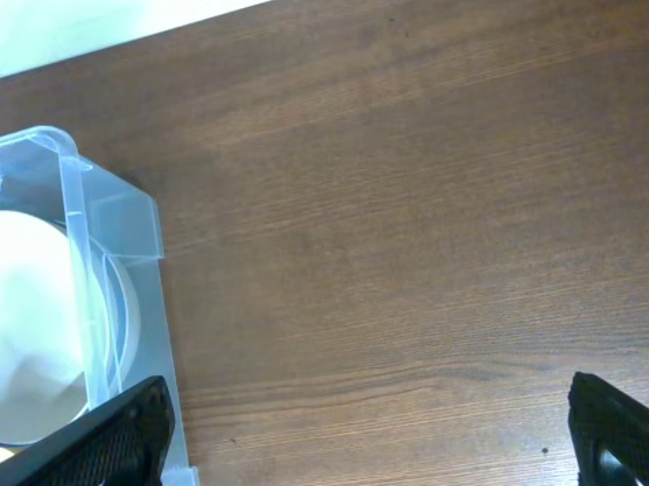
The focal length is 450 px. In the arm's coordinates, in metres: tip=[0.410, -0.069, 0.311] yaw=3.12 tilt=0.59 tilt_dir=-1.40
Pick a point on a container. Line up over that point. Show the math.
Container: pixel (23, 172)
Spot straight below the gripper: (406, 329)
Offset right in the image ≈ -0.320 m
Offset up in the image ≈ 0.129 m
Image right, in the arm's axes = (cos(yaw), sin(yaw)) = (cos(3.12), sin(3.12)) = (-1.000, 0.022)
Image up, in the arm's axes = (-sin(yaw), cos(yaw)) = (-0.022, -1.000)
Move = offset right · image right + offset up · image up = -0.320 · (-1.000, 0.022) + 0.129 · (-0.022, -1.000) = (0.317, -0.136) m
Target = tip + move = (0.410, -0.069) + (0.317, -0.136) = (0.727, -0.205) m
Distance to move = √(0.317² + (-0.136)²) = 0.345 m
Lined up before the move (within 0.02 m)? 0.345 ≥ 0.02, so no
